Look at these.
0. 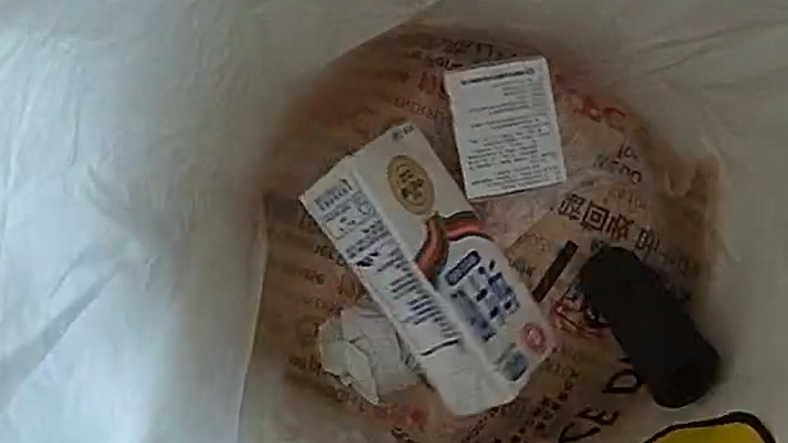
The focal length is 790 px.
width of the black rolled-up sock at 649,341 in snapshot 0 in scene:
0.037 meters
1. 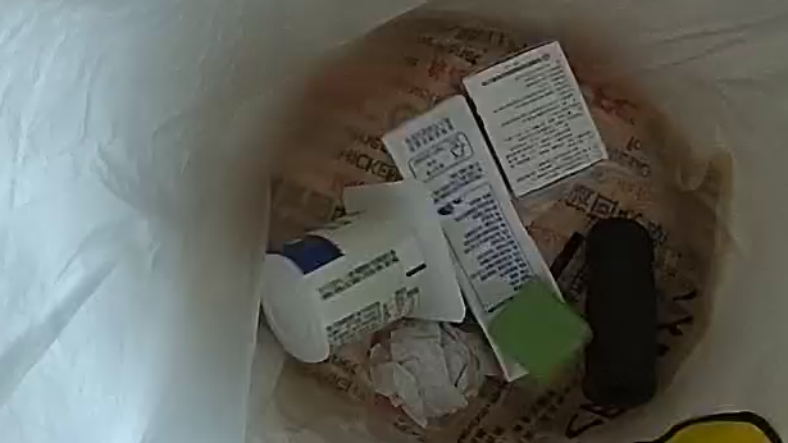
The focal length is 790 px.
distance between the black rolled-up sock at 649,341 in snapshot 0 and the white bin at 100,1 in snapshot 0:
0.278 meters
